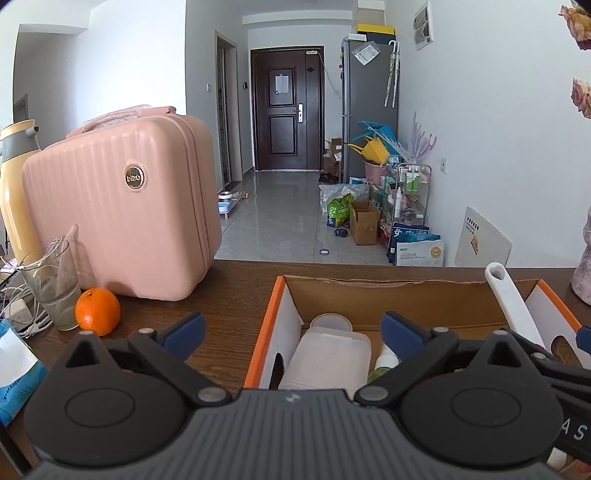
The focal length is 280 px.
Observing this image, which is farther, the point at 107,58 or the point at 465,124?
the point at 107,58

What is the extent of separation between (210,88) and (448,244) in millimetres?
2839

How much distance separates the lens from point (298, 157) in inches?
175.13

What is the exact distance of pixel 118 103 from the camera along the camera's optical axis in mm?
2130

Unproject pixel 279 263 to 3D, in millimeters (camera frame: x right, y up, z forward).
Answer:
(-24, -27, 440)

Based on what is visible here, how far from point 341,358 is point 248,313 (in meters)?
0.159

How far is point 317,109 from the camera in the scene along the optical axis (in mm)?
4061

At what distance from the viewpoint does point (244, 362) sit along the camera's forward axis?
26.4 centimetres

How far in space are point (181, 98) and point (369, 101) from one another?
181.3 cm

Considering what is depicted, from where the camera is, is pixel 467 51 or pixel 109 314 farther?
pixel 467 51

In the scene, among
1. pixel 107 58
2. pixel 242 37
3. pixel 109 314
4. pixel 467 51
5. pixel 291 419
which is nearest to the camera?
pixel 291 419

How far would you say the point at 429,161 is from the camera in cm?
171.7

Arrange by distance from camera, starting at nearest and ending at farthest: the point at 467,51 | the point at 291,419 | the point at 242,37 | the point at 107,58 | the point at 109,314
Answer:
the point at 291,419 → the point at 109,314 → the point at 467,51 → the point at 107,58 → the point at 242,37

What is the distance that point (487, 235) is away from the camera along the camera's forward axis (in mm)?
1002

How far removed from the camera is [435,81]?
4.739ft

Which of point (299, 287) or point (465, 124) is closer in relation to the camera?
point (299, 287)

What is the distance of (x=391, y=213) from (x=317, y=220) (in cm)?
88.2

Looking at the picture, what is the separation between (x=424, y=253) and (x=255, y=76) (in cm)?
396.0

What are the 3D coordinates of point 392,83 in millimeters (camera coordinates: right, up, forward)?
(985, 1634, 2296)

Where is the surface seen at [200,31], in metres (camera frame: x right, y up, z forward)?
(-0.974, 2.218, 2.094)

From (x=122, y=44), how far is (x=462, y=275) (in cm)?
326.0

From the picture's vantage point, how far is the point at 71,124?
2.211 m

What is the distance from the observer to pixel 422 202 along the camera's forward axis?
1.756m
